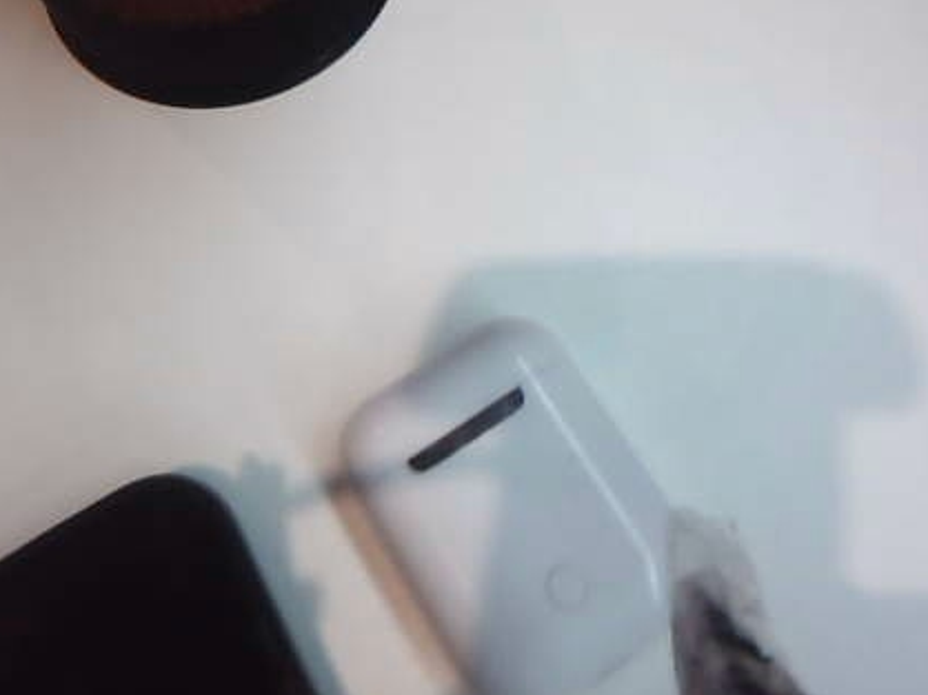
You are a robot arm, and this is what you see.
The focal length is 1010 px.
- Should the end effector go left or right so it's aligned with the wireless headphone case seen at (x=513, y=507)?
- right
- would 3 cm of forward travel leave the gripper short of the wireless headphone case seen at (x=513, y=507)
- yes
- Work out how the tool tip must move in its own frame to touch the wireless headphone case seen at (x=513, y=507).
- right by 2.7 cm, then down by 4.7 cm, then forward by 5.4 cm
